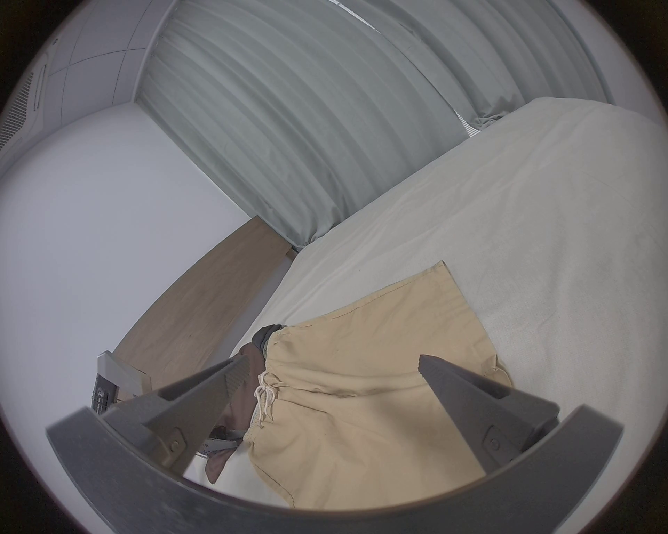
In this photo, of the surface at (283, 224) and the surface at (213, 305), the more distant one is the surface at (283, 224).
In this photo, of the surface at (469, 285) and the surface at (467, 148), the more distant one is the surface at (467, 148).
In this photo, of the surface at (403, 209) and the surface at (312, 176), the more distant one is the surface at (312, 176).
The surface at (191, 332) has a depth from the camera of 741 millimetres.
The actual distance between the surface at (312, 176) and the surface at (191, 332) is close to 1134 millimetres.
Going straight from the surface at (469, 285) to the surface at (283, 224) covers 1356 millimetres.
